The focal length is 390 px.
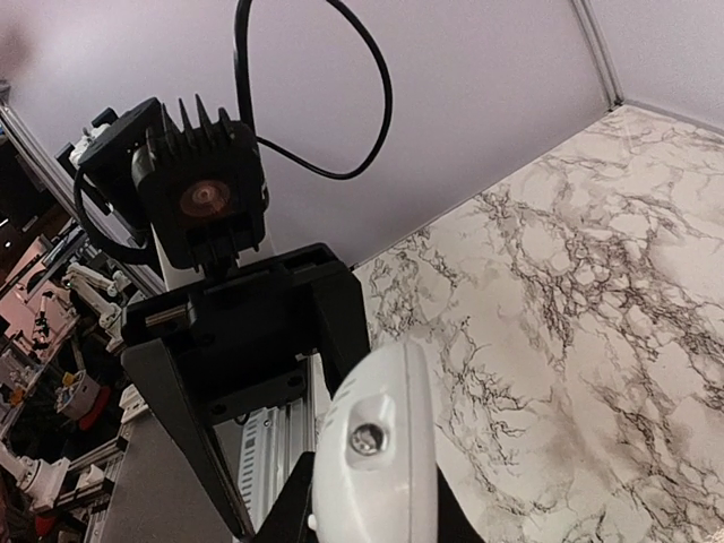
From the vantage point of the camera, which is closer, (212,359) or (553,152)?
(212,359)

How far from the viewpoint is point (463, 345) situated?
0.419 metres

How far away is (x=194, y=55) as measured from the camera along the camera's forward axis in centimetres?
54.4

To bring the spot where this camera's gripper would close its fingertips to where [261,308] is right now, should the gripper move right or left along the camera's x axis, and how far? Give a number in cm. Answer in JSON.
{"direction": "left", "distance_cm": 3.9}

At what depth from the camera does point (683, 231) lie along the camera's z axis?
32.7cm

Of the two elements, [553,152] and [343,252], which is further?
[343,252]

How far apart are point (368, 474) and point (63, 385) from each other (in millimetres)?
2652

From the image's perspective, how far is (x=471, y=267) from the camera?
0.509 metres

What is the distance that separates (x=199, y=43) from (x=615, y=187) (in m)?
0.672

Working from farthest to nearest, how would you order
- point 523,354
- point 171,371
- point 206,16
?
point 206,16 → point 523,354 → point 171,371

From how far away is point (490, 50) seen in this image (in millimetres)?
592

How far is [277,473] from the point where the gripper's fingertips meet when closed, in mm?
396

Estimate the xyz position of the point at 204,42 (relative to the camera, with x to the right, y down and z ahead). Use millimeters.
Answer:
(-245, -372, 536)

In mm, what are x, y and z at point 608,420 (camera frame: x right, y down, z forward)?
(212, 126, 260)

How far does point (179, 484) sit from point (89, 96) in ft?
2.220

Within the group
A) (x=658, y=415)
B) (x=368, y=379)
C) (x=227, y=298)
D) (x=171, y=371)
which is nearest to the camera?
(x=368, y=379)

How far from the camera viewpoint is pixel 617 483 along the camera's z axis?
21.7 cm

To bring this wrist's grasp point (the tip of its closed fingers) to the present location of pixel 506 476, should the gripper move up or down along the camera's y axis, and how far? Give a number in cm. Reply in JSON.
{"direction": "down", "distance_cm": 12.4}

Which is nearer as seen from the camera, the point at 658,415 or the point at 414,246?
the point at 658,415

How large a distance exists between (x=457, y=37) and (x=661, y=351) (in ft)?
1.877

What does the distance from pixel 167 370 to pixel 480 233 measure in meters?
0.504

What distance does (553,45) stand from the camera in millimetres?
592

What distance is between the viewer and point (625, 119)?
1.754 feet

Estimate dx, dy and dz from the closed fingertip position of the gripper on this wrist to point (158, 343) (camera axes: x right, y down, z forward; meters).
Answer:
(-0.074, -0.024, 0.036)

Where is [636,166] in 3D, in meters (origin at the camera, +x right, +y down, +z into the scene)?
(0.406, -0.146, 0.444)

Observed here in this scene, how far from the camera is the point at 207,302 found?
149 mm

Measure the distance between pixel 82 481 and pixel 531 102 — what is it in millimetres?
1245
